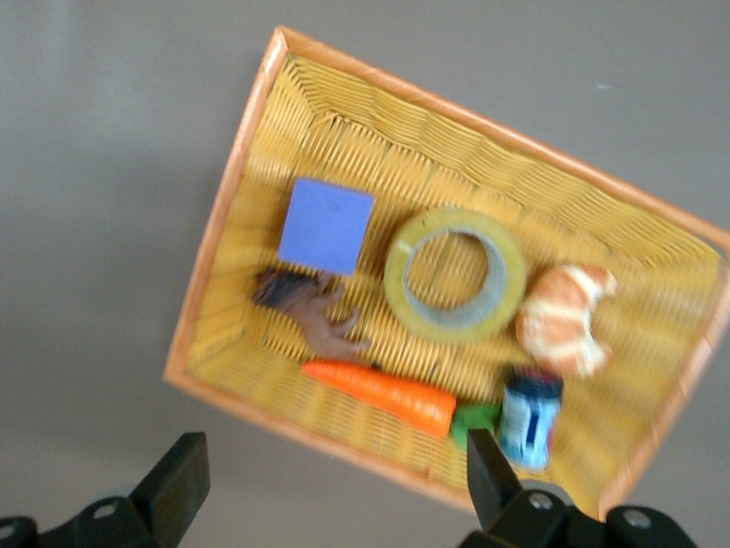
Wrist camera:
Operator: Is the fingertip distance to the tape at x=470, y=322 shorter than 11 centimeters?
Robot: No
